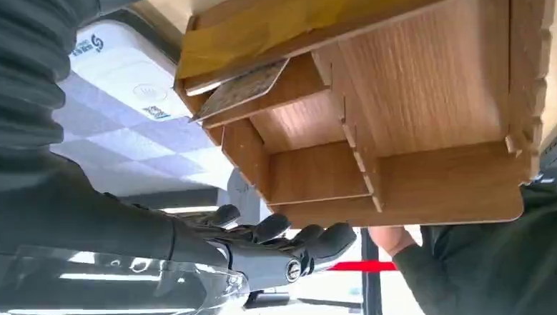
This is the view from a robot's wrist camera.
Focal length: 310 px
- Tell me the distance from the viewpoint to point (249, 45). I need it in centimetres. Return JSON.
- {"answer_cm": 19.3}
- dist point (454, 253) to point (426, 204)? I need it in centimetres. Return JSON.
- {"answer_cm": 69.9}
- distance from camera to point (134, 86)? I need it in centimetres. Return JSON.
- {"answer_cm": 28.0}
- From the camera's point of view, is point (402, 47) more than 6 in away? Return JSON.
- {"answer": true}
